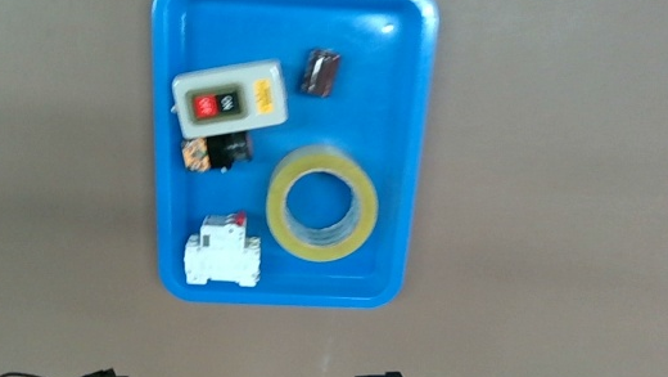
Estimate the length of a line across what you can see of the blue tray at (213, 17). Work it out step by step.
Physical span ≈ 26.2 cm
Edges: (156, 134), (420, 145)
Span in the image = sqrt((420 - 156)^2 + (145 - 134)^2) = 264 px
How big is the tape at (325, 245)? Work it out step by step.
Physical span ≈ 11.8 cm
Edges: (321, 146), (321, 261)
Span in the image = 261 - 146 = 115 px
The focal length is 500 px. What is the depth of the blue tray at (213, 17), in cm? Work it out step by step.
Distance = focal length * physical span / span in the image = 500 * 26.2 / 264 = 49.6 cm
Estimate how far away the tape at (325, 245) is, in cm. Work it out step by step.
Distance = focal length * physical span / span in the image = 500 * 11.8 / 115 = 51.3 cm
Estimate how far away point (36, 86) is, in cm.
50.3
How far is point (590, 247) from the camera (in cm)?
55.7
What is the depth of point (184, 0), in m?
0.47
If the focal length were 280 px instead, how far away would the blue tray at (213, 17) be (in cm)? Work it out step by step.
Distance = focal length * physical span / span in the image = 280 * 26.2 / 264 = 27.8 cm
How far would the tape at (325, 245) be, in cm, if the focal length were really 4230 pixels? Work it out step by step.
Distance = focal length * physical span / span in the image = 4230 * 11.8 / 115 = 434.0 cm
